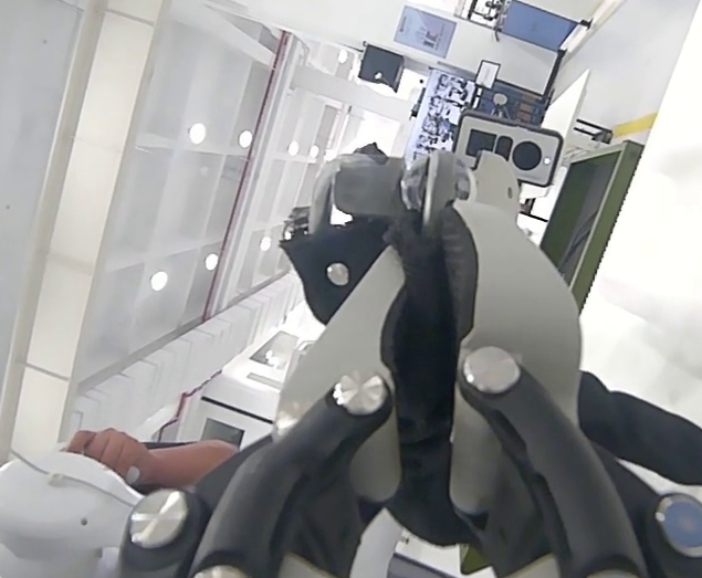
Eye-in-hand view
| pixel (271, 59) → pixel (341, 360) length (cm) | 595.9 |
| pixel (291, 483) → pixel (285, 160) length (cm) | 609.7 |
| pixel (11, 115) → pixel (500, 526) length (cm) | 447.9 |
| range to pixel (500, 526) (cm) | 8.7 |
| depth at pixel (291, 483) (cm) | 7.6 |
